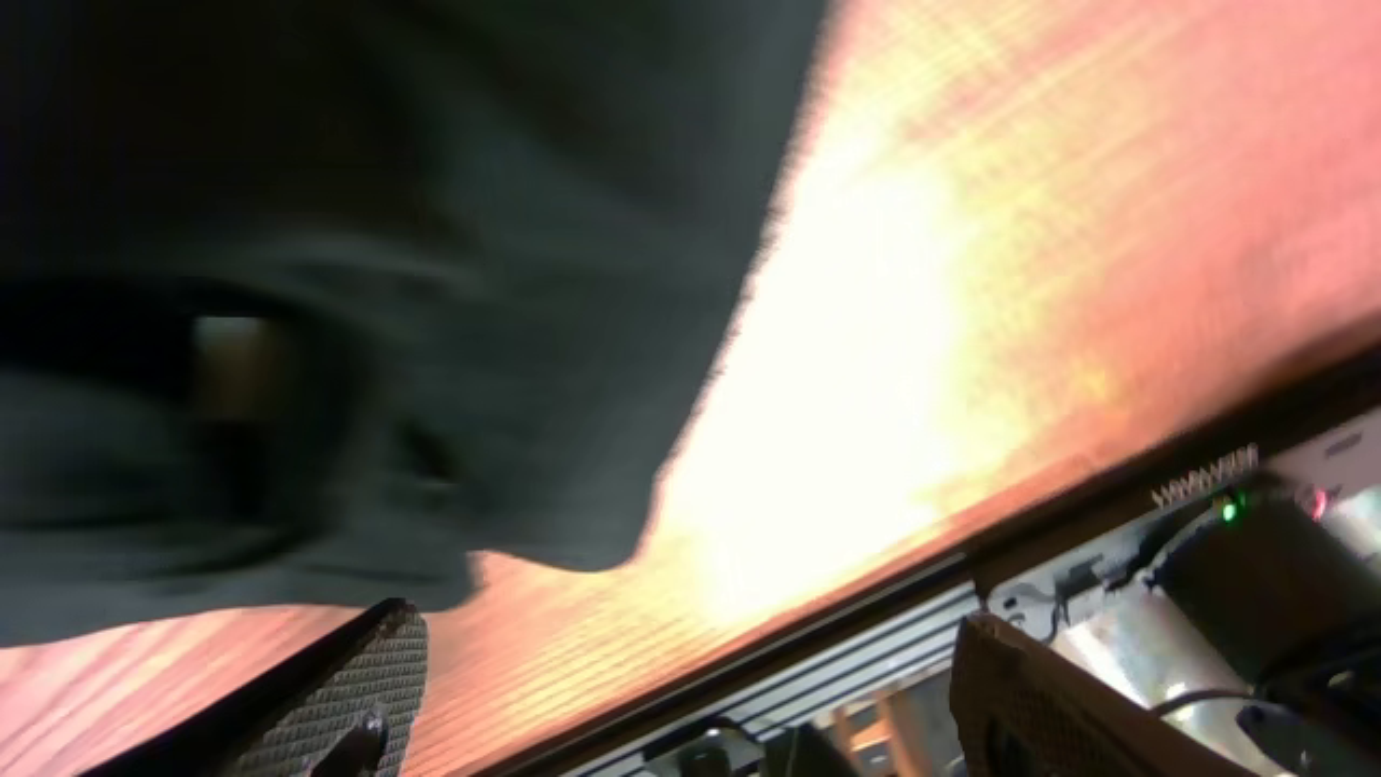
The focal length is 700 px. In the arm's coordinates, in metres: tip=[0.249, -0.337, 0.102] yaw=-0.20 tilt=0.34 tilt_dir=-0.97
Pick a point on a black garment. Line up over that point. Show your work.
Black garment: pixel (447, 182)
Going straight down, the gripper lands at: (587, 263)
Error right in the picture ≈ -0.029 m
Error up in the picture ≈ 0.025 m
Picture right, in the arm's axes = (cos(yaw), sin(yaw)) = (cos(-0.20), sin(-0.20)) = (0.980, -0.199)
Picture up, in the arm's axes = (-sin(yaw), cos(yaw)) = (0.199, 0.980)
Move = error right × picture right + error up × picture up = -0.029 × (0.980, -0.199) + 0.025 × (0.199, 0.980) = (-0.023, 0.030) m
Goal = tip + move = (0.249, -0.337) + (-0.023, 0.030) = (0.226, -0.307) m
Length of the move = √((-0.023)² + 0.030²) = 0.038 m
Lined up before the move (within 0.02 m)? 0.038 ≥ 0.02, so no
